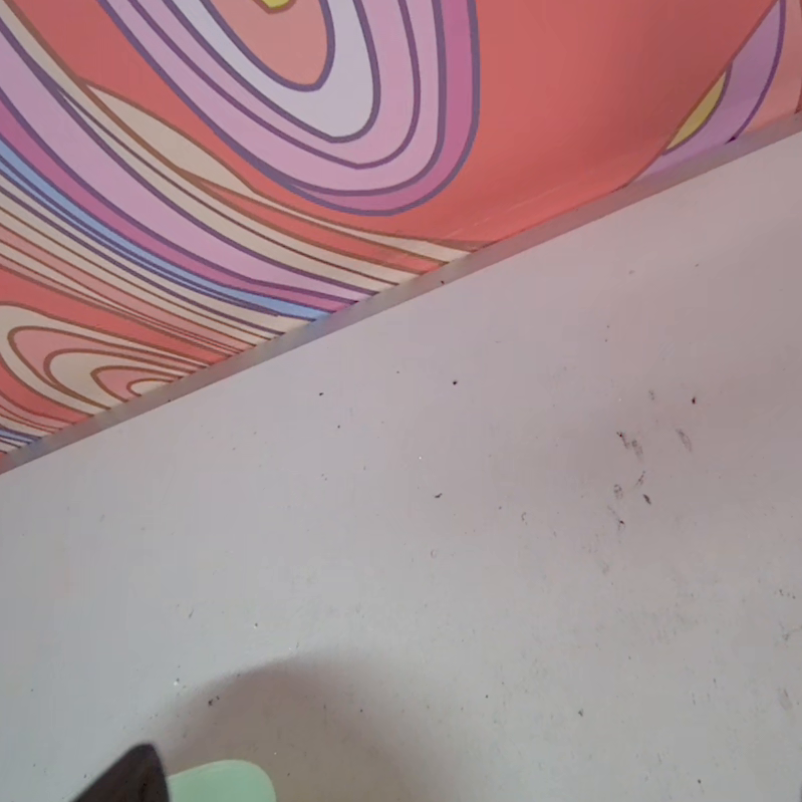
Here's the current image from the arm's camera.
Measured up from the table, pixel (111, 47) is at 19 centimetres.
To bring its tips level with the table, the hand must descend 21 centimetres.
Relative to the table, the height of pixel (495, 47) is 10 centimetres.
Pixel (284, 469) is 0 centimetres above the table.
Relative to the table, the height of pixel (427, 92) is 10 centimetres.
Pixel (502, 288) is 0 centimetres above the table.
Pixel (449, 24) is 12 centimetres above the table.
